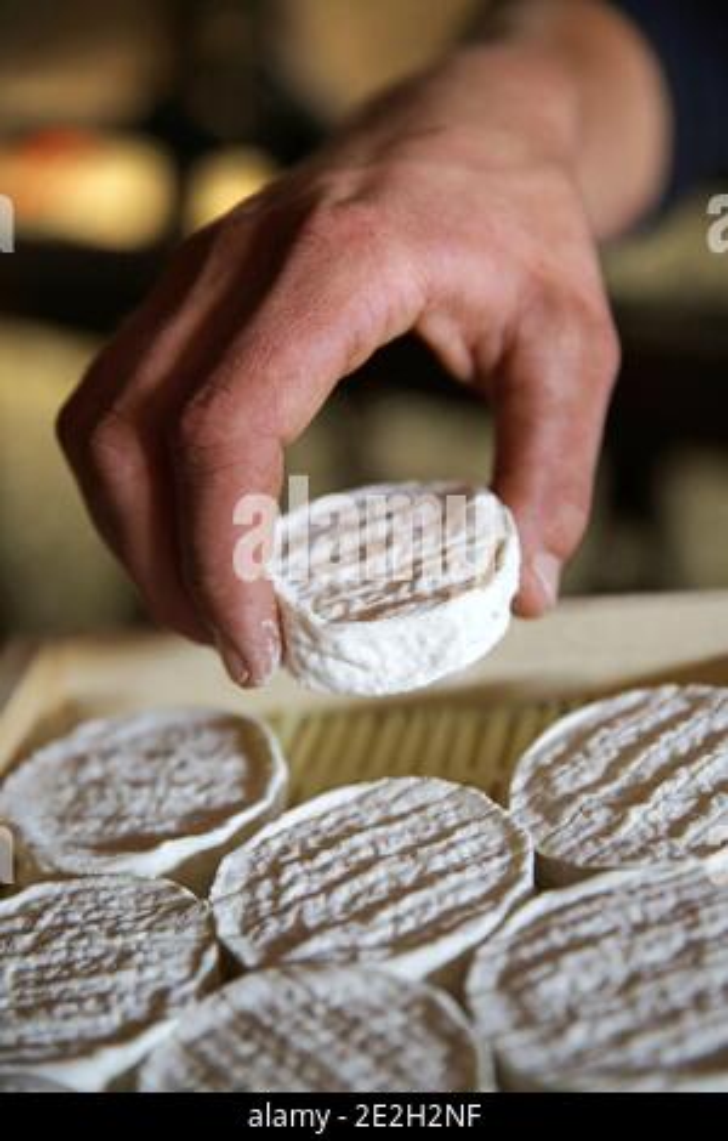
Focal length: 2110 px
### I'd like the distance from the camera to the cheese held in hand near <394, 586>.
Around 500 mm

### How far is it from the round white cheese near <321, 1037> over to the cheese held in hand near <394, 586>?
Around 114 mm

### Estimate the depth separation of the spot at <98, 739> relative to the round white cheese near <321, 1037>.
Around 123 mm

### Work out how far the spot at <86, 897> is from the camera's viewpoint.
Around 489 mm

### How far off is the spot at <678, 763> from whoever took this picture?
Around 504 mm

